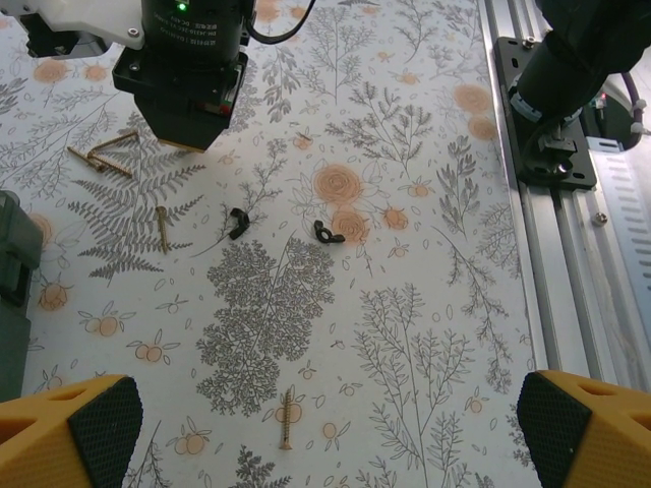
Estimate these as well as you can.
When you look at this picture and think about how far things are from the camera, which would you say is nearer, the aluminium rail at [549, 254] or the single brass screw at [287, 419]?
The single brass screw is closer.

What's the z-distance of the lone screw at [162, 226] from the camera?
Estimated at 11.7 inches.

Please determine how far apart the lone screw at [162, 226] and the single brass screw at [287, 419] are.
I'd say 6.5 inches.

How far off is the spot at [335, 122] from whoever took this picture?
Approximately 14.5 inches.

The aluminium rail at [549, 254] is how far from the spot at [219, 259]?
I get 10.2 inches.

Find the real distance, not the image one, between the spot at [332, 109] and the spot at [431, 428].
roughly 11.0 inches

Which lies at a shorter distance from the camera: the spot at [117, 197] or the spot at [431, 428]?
The spot at [431, 428] is in front.

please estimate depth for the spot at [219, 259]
Close to 11.5 inches.

